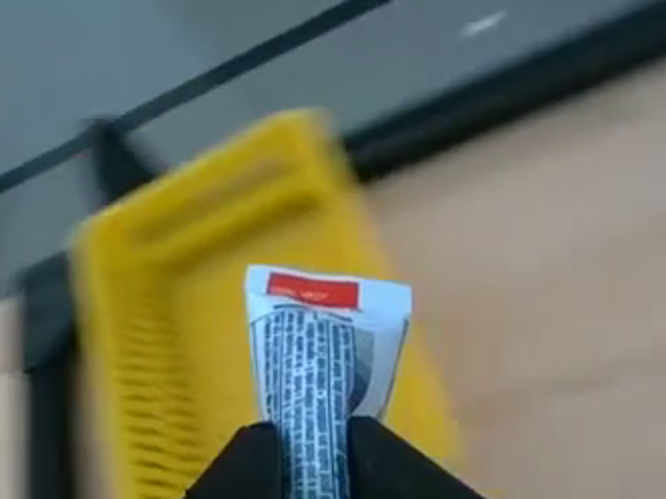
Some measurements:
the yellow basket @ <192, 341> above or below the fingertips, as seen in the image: above
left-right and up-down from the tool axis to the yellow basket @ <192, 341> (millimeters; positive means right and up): -39, -49
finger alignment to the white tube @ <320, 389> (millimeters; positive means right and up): +0, +12
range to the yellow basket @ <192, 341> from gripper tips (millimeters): 186
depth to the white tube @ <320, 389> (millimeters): 100
